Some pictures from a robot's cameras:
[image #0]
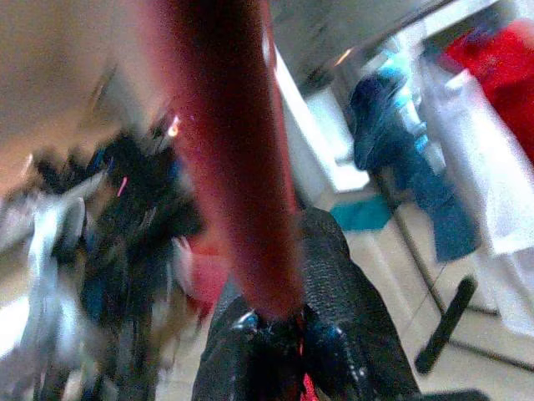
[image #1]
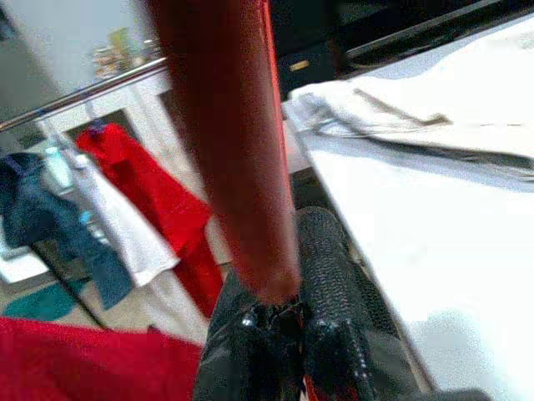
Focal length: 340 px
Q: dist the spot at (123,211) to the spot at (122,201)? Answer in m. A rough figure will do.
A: 0.02
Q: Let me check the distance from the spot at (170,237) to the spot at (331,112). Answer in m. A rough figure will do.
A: 0.47
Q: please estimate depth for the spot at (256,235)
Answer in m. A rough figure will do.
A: 0.06
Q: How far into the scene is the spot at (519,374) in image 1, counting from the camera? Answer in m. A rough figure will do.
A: 0.16
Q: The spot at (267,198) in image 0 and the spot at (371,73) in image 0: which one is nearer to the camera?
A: spot at (267,198) in image 0
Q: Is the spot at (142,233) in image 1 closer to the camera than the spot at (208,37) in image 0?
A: Nope.
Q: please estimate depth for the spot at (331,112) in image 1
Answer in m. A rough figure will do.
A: 0.47
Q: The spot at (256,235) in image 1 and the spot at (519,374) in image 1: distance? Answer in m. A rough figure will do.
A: 0.17
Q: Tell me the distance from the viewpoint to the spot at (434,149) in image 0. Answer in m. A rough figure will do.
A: 0.64
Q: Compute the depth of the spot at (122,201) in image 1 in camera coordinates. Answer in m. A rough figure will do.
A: 0.72
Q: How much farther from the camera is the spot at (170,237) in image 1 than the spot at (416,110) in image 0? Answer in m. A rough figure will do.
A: 0.10
